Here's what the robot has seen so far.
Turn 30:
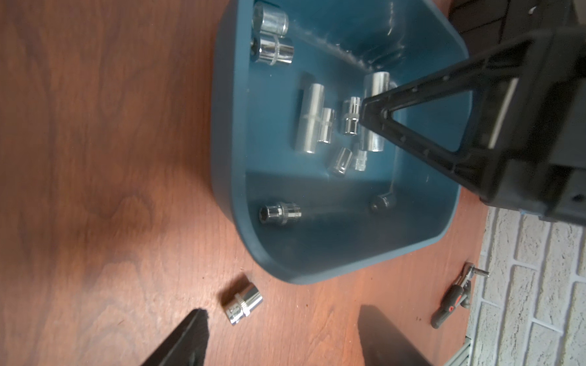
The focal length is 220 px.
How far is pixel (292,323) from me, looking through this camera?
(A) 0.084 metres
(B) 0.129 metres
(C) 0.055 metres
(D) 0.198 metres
D
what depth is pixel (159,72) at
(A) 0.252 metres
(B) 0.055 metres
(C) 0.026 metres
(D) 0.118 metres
D
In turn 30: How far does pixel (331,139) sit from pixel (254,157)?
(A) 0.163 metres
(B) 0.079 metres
B
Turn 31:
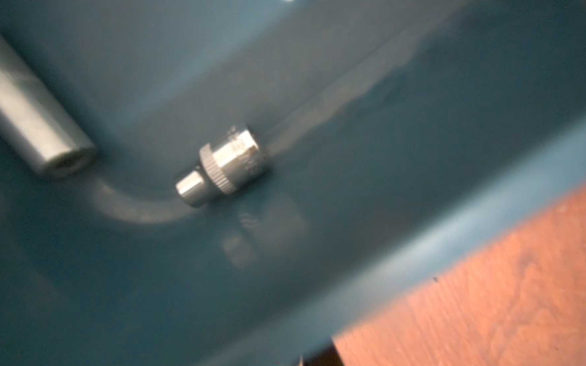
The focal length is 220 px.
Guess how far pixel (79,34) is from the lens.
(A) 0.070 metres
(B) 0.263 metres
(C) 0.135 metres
A
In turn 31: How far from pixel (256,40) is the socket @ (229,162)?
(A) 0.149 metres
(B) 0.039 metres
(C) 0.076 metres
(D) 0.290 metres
B
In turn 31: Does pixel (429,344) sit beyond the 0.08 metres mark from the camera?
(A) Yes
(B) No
A
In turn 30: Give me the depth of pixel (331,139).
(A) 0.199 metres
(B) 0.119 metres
A
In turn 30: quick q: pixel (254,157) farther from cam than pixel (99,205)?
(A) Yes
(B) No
A
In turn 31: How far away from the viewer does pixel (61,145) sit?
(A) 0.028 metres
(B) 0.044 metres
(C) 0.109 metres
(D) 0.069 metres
D
